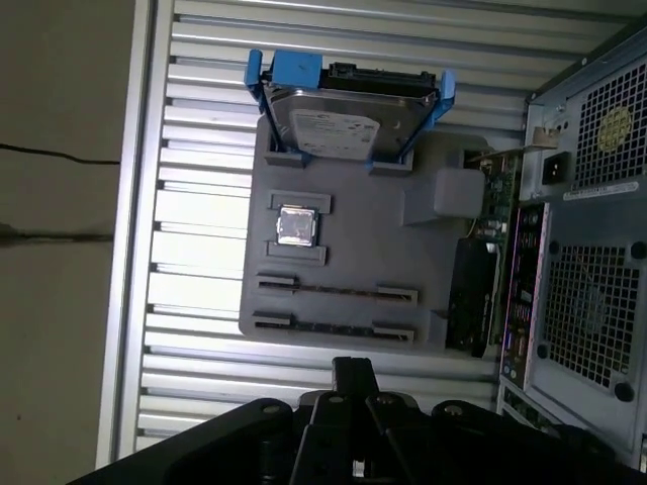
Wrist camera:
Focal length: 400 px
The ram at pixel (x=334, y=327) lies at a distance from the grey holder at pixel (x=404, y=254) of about 9 centimetres.
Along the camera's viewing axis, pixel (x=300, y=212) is 36 centimetres out.
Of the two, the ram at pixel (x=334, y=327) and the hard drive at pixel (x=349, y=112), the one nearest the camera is the hard drive.
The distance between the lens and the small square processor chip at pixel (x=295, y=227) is 36 centimetres.
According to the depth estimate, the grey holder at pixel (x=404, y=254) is 37 centimetres from the camera.
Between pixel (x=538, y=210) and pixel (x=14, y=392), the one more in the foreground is pixel (x=538, y=210).
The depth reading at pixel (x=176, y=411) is 38 centimetres.
